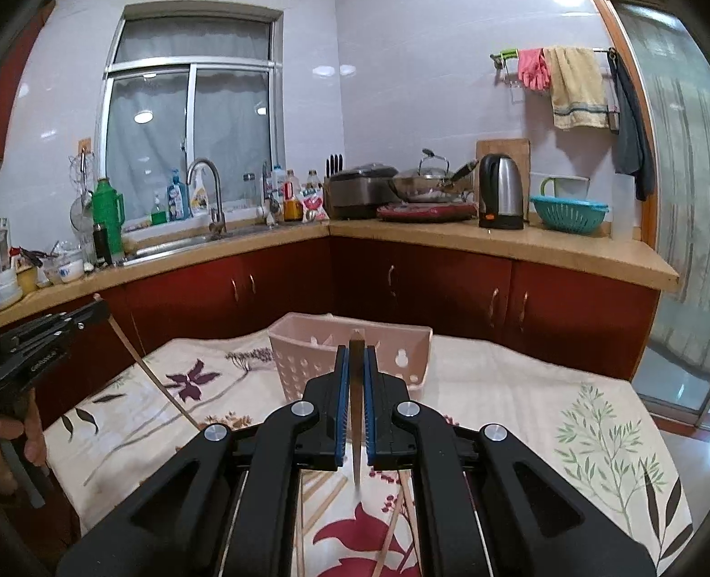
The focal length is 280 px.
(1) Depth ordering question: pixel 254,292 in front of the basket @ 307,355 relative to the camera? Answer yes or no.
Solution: No.
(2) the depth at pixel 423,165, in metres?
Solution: It's 0.893 m away.
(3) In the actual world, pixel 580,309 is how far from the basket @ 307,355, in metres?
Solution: approx 0.572 m
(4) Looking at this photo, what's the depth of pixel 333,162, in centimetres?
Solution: About 133.1 cm.
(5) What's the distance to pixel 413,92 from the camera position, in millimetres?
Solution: Somewhere near 1183 mm.
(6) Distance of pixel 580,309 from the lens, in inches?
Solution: About 18.2 in.
